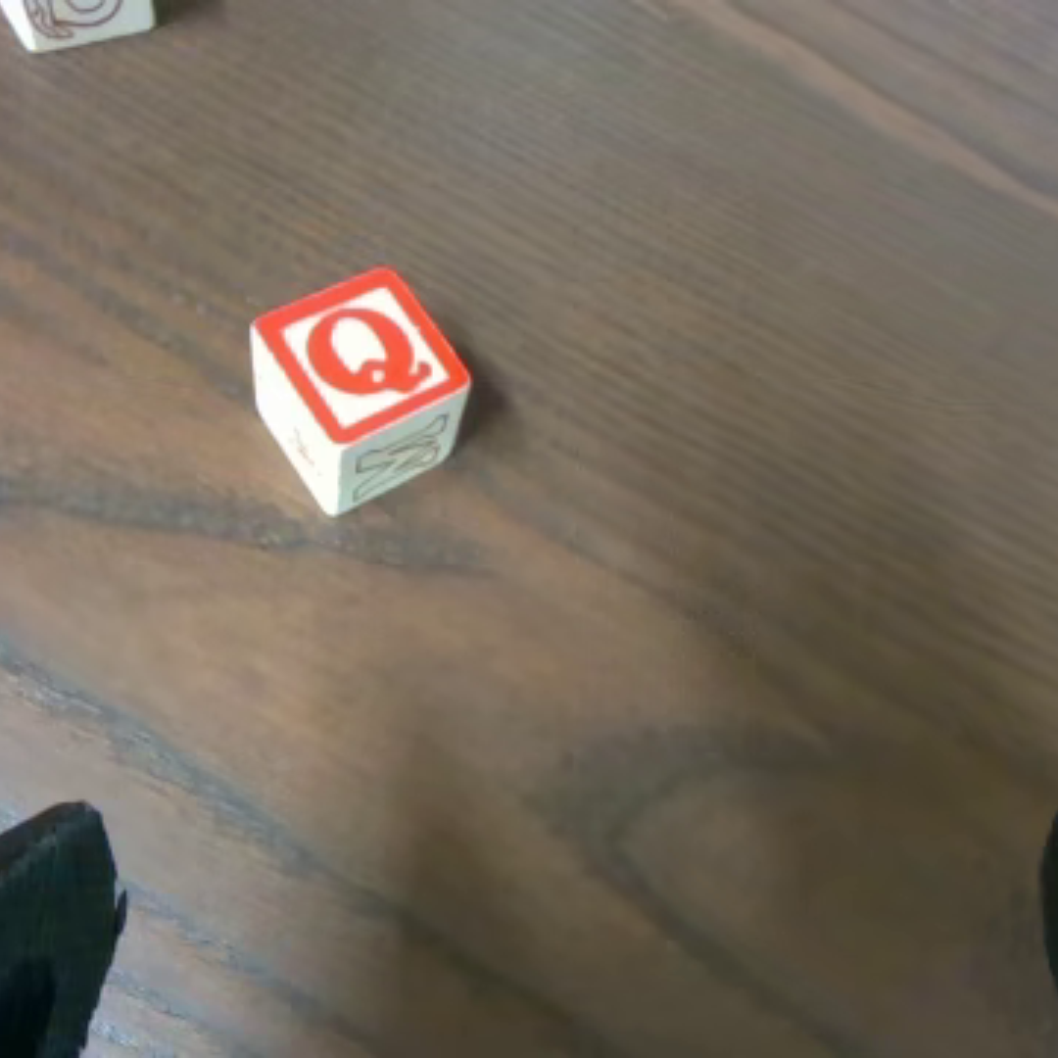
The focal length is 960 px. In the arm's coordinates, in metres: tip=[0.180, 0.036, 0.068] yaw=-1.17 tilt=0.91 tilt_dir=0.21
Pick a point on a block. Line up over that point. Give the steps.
Block: at (360, 377)
Spot straight below the gripper: (453, 924)
Gap right in the picture ≈ -0.027 m
Gap up in the picture ≈ 0.088 m
Picture right, in the arm's axes = (cos(yaw), sin(yaw)) = (cos(-1.17), sin(-1.17)) = (0.390, -0.921)
Picture up, in the arm's axes = (-sin(yaw), cos(yaw)) = (0.921, 0.390)
Move = gap right × picture right + gap up × picture up = -0.027 × (0.390, -0.921) + 0.088 × (0.921, 0.390) = (0.071, 0.059) m
Goal = tip + move = (0.180, 0.036) + (0.071, 0.059) = (0.251, 0.095) m
Distance to move = √(0.071² + 0.059²) = 0.092 m
Lined up before moving (within 0.02 m)? 0.092 ≥ 0.02, so no
